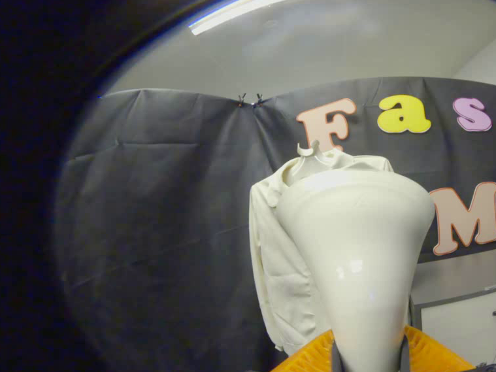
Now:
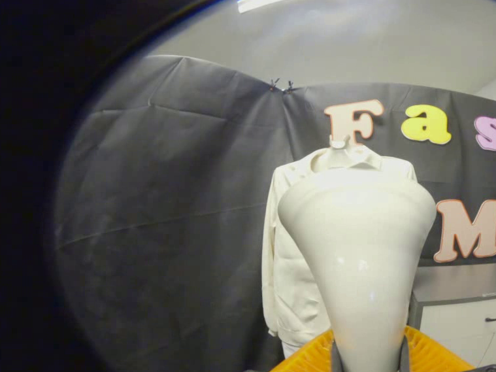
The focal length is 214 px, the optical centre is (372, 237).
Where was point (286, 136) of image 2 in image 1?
[263, 150]
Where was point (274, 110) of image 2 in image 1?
[246, 126]
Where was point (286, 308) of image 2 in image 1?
[285, 324]
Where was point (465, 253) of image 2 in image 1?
[466, 242]
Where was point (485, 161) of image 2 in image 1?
[471, 143]
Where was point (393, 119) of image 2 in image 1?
[367, 115]
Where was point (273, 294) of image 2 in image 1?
[271, 311]
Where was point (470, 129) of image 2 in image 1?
[450, 112]
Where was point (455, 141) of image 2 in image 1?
[435, 127]
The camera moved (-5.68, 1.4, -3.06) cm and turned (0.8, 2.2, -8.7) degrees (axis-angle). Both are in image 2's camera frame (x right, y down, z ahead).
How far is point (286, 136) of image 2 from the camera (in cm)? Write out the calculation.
Match in image 1: (263, 150)
Lens distortion: too large to triangulate
Depth by eye: about 80.8 cm
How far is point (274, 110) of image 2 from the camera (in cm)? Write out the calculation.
Match in image 1: (246, 126)
Lens distortion: too large to triangulate
Depth by eye: about 73.0 cm
